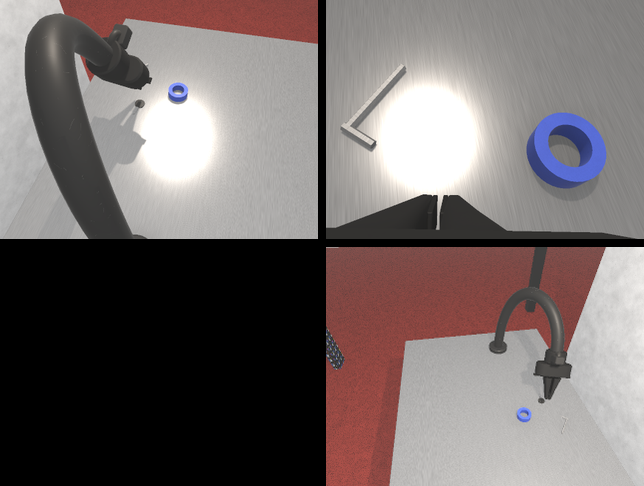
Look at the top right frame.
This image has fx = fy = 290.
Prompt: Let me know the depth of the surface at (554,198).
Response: 20.8 centimeters

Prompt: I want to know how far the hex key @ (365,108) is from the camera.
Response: 20.8 centimeters

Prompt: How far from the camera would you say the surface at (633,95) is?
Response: 26.2 centimeters

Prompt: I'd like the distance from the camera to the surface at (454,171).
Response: 20.4 centimeters

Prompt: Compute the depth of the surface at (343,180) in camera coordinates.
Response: 18.8 centimeters

